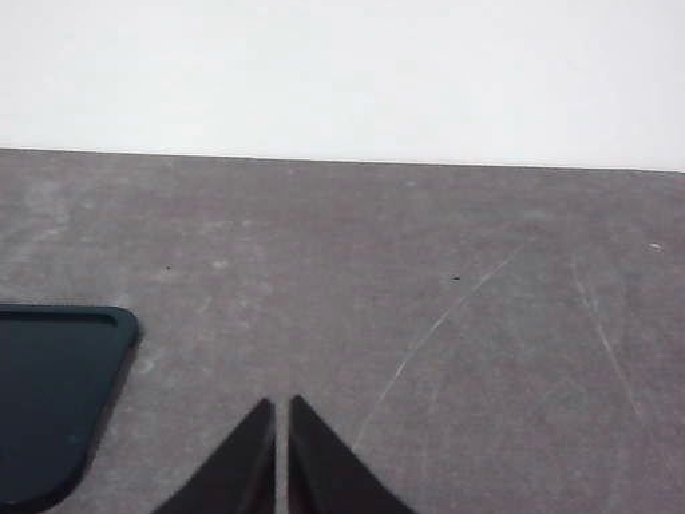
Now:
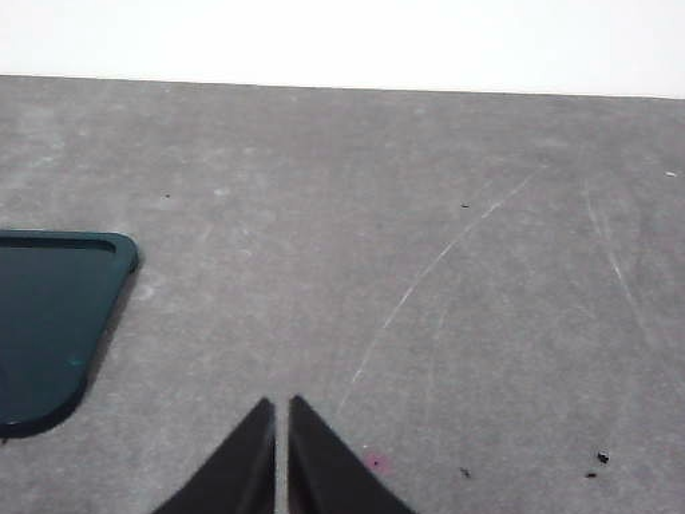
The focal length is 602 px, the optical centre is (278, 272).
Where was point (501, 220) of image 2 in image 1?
[491, 292]
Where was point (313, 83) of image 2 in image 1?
[309, 157]
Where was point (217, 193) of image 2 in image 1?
[216, 265]
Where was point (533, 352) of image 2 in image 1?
[525, 427]
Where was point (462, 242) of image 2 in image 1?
[454, 315]
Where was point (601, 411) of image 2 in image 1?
[593, 488]
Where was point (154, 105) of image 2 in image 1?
[156, 178]
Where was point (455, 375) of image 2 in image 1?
[449, 451]
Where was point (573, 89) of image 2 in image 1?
[558, 162]
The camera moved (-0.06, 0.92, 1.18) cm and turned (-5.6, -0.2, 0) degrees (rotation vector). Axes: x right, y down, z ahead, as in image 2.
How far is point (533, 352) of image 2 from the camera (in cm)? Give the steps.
In image 1: (525, 427)
Lens distortion: small
With the camera's turn undone = (525, 427) rotated by (5.6, 0.2, 0) degrees = (522, 366)
Disparity in y = 366 − 352 = 14 px
Pixels from centre = 366 − 272 = 94 px
Depth = (focal length × move down − pixels from centre × move ahead) / disparity = (602 × 0.92 − 94 × 1.18) / 14 = (553.84 − 110.92) / 14 = 442.92 / 14 = 31.6 cm
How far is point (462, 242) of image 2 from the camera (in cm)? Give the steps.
In image 1: (454, 315)
Lens distortion: small
With the camera's turn undone = (454, 315) rotated by (5.6, 0.2, 0) degrees = (456, 256)
Disparity in y = 256 − 242 = 14 px
Pixels from centre = 256 − 272 = -16 px
Depth = (focal length × move down − pixels from centre × move ahead) / disparity = (602 × 0.92 − (-16) × 1.18) / 14 = (553.84 − (-18.88)) / 14 = 572.72 / 14 = 40.9 cm
